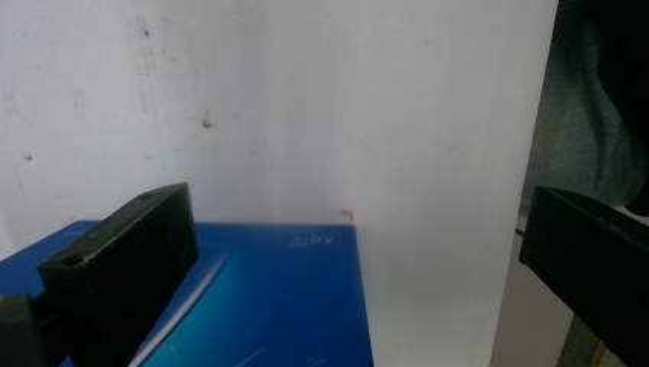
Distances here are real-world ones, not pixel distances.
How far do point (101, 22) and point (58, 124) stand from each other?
3.54 inches

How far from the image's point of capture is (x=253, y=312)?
7.12 inches

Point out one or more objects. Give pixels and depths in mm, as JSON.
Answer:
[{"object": "box", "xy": [262, 306], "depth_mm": 186}]

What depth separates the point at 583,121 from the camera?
1.130 feet

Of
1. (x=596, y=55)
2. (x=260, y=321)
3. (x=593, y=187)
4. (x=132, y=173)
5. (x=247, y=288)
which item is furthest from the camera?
(x=593, y=187)

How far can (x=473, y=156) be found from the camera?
269 mm

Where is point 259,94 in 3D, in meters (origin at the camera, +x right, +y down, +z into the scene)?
(-0.050, -0.069, 0.255)

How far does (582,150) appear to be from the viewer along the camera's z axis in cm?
34.7

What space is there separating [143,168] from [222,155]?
0.069 m

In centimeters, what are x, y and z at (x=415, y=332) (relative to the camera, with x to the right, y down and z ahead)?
(8.9, 14.7, 32.6)

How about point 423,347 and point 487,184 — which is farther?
point 423,347

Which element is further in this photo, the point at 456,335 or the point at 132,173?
the point at 456,335

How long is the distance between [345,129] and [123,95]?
17.4 centimetres

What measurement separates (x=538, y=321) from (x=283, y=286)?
49.24 inches

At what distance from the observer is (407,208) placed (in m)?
0.284

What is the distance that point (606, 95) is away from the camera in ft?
1.077

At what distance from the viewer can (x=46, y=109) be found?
0.260 metres

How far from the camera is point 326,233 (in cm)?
27.2
